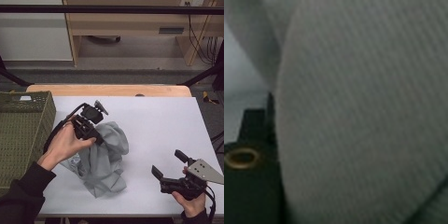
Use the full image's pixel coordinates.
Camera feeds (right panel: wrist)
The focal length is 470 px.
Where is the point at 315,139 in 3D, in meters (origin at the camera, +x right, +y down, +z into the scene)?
(-0.003, 0.004, 0.067)

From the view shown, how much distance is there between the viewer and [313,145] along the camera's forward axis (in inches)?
2.65

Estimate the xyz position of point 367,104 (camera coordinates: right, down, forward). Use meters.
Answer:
(0.004, -0.001, 0.063)

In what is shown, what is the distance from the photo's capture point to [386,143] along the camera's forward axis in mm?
62

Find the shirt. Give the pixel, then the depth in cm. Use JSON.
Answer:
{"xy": [440, 68], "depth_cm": 5.8}

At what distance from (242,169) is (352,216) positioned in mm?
23

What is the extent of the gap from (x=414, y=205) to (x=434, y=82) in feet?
0.052

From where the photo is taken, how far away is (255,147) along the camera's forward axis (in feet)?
0.278

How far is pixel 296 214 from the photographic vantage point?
0.234ft

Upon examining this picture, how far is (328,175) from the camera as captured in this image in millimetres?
67

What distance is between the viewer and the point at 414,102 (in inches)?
2.36

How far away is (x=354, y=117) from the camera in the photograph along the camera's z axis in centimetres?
6.4

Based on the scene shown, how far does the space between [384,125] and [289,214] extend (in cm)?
2.2

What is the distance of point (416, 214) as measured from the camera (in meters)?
0.063
